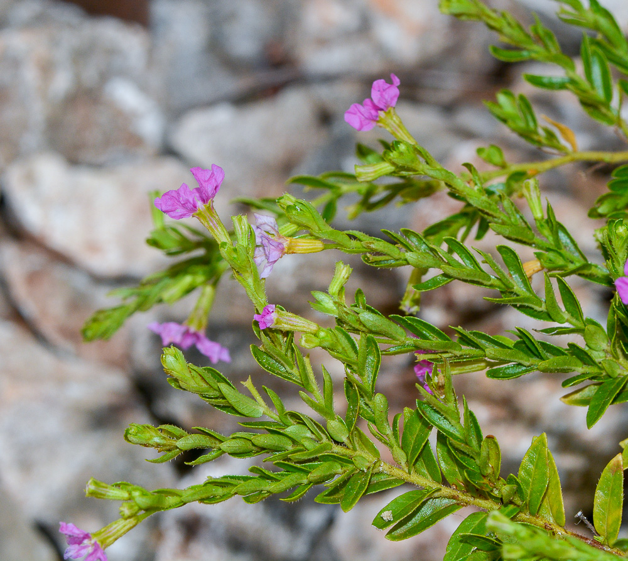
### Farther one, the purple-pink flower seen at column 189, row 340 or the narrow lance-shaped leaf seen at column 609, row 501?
the purple-pink flower

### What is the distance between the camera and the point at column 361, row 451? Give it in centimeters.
12.3cm

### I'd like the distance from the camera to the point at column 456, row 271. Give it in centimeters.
12.5cm

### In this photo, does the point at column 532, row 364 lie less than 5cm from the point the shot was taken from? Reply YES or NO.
NO

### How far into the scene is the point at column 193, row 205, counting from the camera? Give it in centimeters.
12.4cm

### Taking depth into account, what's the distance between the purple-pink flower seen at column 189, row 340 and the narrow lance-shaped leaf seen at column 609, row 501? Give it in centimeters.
8.0cm

